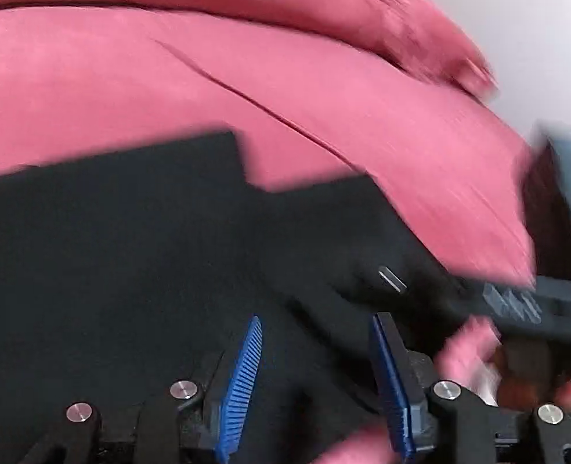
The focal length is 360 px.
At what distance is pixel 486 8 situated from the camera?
1470mm

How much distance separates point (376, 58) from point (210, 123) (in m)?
0.69

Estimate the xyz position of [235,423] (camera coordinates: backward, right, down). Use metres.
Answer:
(-0.081, -0.013, 0.048)

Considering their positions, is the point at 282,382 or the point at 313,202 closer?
the point at 282,382

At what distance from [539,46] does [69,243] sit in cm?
204.5

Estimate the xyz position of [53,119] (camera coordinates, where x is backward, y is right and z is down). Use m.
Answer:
(-0.288, -0.234, -0.109)

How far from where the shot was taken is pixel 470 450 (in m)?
0.05

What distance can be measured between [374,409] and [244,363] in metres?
0.16

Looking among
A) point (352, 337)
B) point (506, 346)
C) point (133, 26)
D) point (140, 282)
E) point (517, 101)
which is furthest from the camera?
point (517, 101)

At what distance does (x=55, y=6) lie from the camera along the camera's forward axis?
18.33 inches

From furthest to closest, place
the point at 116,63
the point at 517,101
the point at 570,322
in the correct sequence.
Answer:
the point at 517,101 → the point at 116,63 → the point at 570,322

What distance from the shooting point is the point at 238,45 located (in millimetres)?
565

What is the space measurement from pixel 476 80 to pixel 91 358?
1304 millimetres

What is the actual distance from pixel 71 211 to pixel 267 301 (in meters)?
0.15

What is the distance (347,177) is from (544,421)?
0.32 m

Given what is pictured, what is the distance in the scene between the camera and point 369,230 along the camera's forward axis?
12.47 inches

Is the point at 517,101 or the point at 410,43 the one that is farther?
the point at 517,101

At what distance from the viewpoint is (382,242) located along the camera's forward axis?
312 millimetres

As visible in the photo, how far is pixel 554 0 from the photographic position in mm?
1139

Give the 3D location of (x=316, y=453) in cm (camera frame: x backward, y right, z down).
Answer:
(-18.1, 1.6, 13.2)

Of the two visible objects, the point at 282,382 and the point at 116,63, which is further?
the point at 116,63

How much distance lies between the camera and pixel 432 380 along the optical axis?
0.08m

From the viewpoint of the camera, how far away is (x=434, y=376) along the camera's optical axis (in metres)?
0.08
